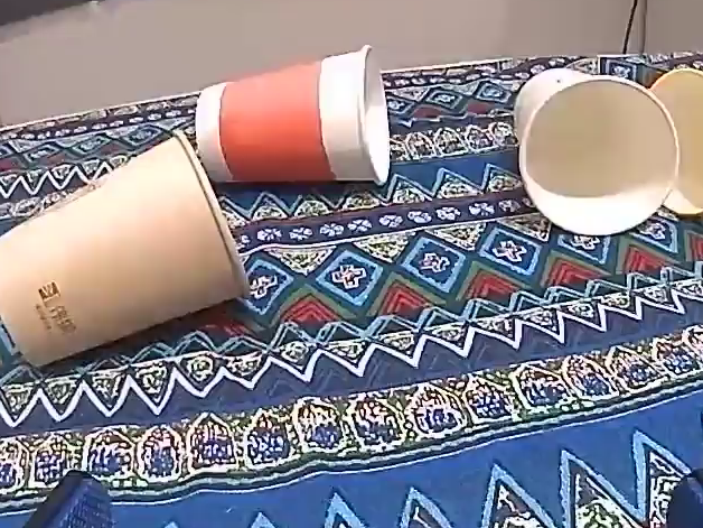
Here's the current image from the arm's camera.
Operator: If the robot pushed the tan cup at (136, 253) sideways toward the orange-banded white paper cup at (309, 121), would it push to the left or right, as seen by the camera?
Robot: right
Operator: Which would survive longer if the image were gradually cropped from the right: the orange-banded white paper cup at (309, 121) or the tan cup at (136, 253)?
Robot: the tan cup
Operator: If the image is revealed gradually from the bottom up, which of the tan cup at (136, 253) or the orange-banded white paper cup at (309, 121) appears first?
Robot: the tan cup
